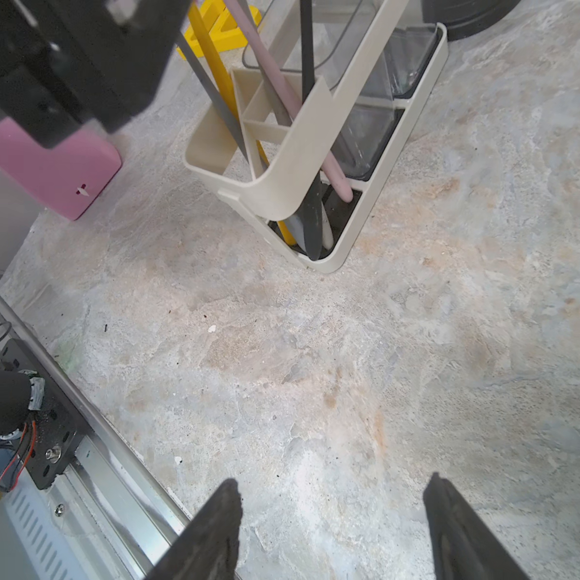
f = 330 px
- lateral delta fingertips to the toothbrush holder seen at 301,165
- 2.1 centimetres to the left
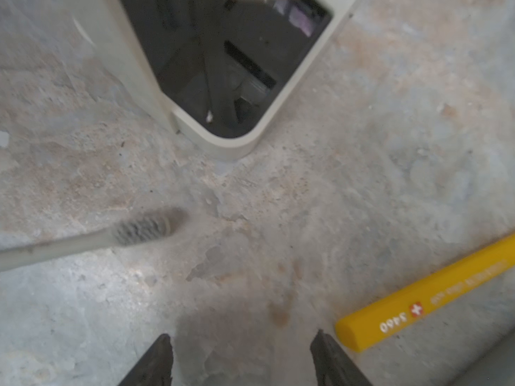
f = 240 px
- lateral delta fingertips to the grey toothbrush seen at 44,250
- 8.6 centimetres to the left
